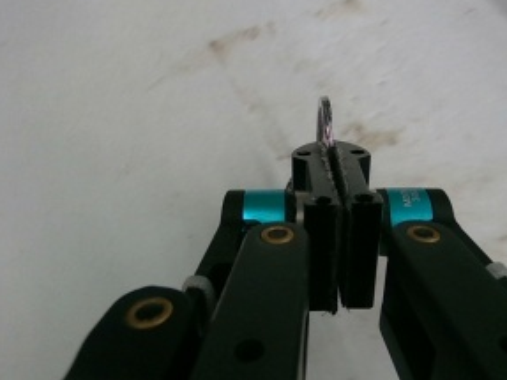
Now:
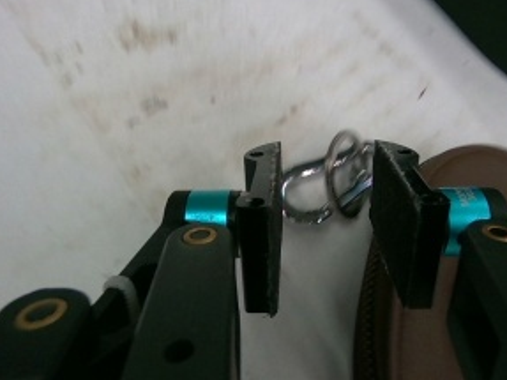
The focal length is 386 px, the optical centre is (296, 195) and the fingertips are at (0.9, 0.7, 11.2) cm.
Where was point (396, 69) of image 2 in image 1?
out of view
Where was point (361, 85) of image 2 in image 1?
out of view
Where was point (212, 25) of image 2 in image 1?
[430, 130]
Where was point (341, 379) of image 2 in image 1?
out of view
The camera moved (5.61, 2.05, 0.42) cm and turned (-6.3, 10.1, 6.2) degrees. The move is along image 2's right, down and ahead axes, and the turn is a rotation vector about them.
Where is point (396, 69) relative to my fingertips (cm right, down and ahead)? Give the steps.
In image 1: out of view, so can't triangulate
Estimated depth ~ 16.6 cm
Right of the camera = (x - centre x) * depth / focal length = (396 - 296) * 16.6 / 386 = 4.3 cm
Down from the camera = (y - centre y) * depth / focal length = (69 - 195) * 16.6 / 386 = -5.4 cm
From the fingertips = (right, down, depth) - fingertips = (4.3, -5.4, 16.6) - (0.9, 0.7, 11.2) = (3.4, -6.1, 5.4) cm
Between the fingers? no
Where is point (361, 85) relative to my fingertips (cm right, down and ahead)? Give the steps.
In image 1: out of view, so can't triangulate
Estimated depth ~ 15.9 cm
Right of the camera = (x - centre x) * depth / focal length = (361 - 296) * 15.9 / 386 = 2.7 cm
Down from the camera = (y - centre y) * depth / focal length = (85 - 195) * 15.9 / 386 = -4.5 cm
From the fingertips = (right, down, depth) - fingertips = (2.7, -4.5, 15.9) - (0.9, 0.7, 11.2) = (1.8, -5.2, 4.7) cm
Between the fingers? no
